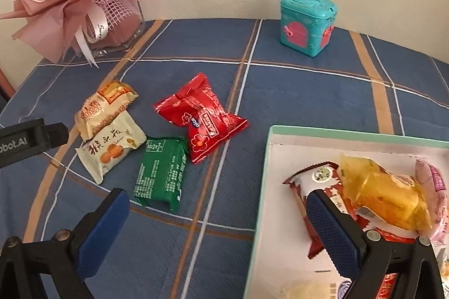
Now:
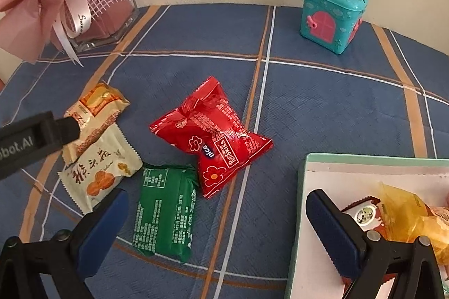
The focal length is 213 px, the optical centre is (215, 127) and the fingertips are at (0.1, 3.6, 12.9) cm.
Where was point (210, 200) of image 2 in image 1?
[197, 165]
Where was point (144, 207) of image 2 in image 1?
[145, 166]
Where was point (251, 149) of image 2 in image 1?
[229, 125]
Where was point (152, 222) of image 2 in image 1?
[150, 176]
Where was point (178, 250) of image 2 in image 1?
[169, 196]
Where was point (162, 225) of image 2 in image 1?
[158, 178]
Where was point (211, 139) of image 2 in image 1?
[198, 114]
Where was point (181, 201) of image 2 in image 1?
[173, 160]
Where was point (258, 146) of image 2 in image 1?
[236, 123]
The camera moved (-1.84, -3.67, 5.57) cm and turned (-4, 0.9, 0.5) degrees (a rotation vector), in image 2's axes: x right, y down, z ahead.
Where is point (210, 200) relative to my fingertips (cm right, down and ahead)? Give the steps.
Same point in image 1: (197, 165)
Lens distortion: small
Without the rotation = (197, 165) rotated by (4, -0.9, -0.5) degrees = (194, 150)
Parallax in y = 150 - 200 = -50 px
Pixels from centre = 150 - 127 = 23 px
Depth = (focal length * move down - pixels from centre * move ahead) / parallax = (213 * (-3.67) - 23 * 5.57) / (-50) = (-781.71 - 128.11) / (-50) = -909.82 / (-50) = 18.2 cm
Right of the camera ~ -0.5 cm
Down from the camera ~ 6.6 cm
From the fingertips = (right, down, depth) - fingertips = (-0.5, 6.6, 18.2) - (0.1, 3.6, 12.9) = (-0.6, 3.0, 5.3) cm
Between the fingers? no
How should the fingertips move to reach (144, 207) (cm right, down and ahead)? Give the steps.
Same point in image 1: (145, 166)
Lens distortion: too large to triangulate
Depth by eye ~ 15.1 cm
Right of the camera ~ -5.5 cm
Down from the camera ~ 6.3 cm
From the fingertips = (right, down, depth) - fingertips = (-5.5, 6.3, 15.1) - (0.1, 3.6, 12.9) = (-5.6, 2.7, 2.2) cm
Between the fingers? no
